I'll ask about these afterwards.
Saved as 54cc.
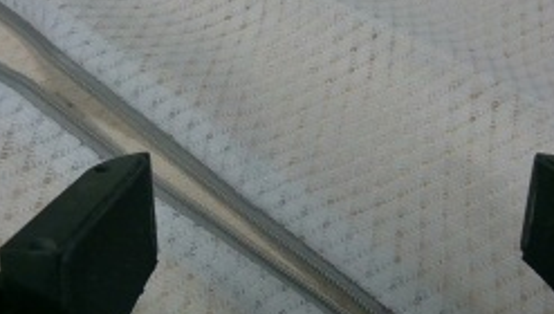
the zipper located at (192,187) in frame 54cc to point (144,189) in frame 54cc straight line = 5 centimeters.
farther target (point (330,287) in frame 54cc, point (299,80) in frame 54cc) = Point (299,80) in frame 54cc.
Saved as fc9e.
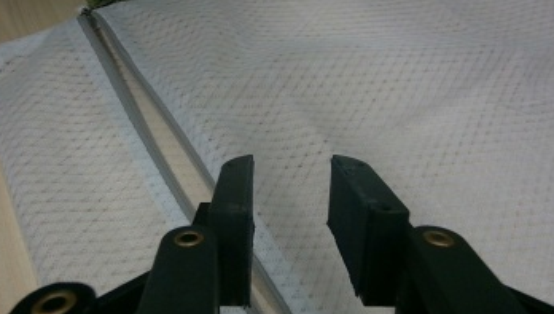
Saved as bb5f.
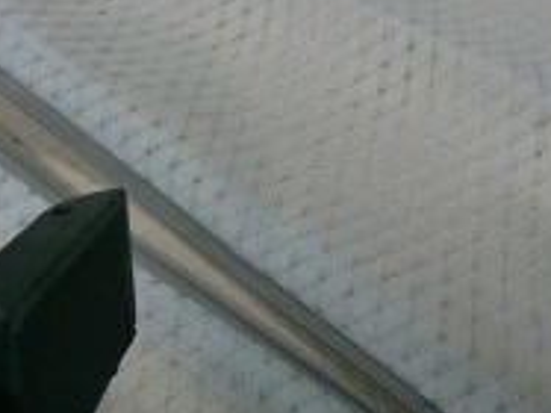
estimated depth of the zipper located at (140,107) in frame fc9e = 21 centimeters.
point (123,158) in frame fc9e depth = 19 centimeters.
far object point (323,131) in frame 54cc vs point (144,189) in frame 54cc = Point (323,131) in frame 54cc.
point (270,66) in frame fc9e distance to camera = 22 centimeters.
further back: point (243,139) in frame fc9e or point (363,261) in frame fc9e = Point (243,139) in frame fc9e.
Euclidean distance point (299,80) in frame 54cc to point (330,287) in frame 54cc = 7 centimeters.
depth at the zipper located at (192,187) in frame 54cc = 14 centimeters.
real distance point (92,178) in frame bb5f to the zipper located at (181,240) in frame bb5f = 3 centimeters.
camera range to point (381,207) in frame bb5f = 14 centimeters.
